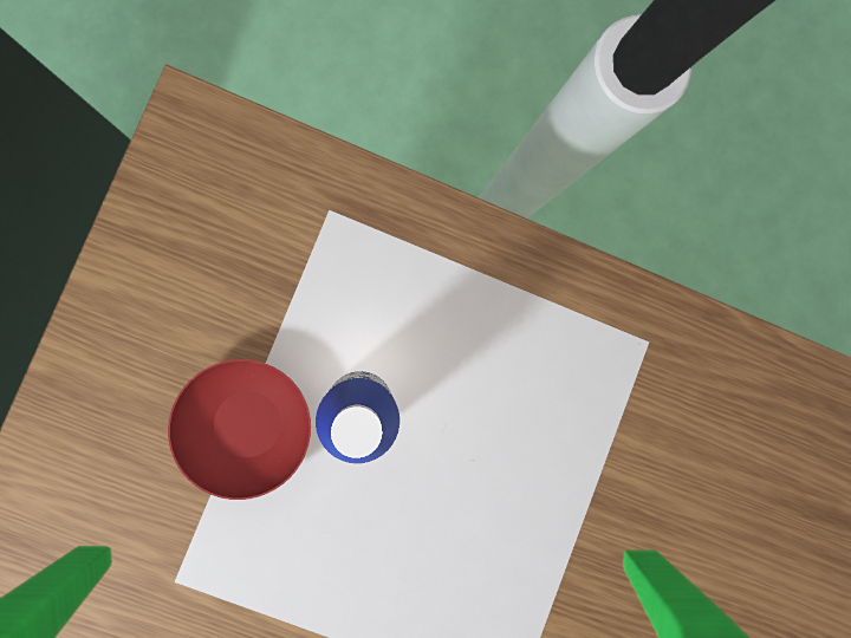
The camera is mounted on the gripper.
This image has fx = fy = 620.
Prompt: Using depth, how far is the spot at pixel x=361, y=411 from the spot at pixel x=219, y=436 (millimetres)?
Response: ~209 mm

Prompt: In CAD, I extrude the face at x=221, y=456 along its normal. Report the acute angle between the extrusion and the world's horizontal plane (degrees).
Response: ~61°

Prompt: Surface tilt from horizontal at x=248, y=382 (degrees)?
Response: ~31°

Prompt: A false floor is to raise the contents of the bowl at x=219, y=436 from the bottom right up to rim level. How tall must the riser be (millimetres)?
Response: ~30 mm

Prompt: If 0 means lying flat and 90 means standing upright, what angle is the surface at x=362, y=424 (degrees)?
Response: ~0°

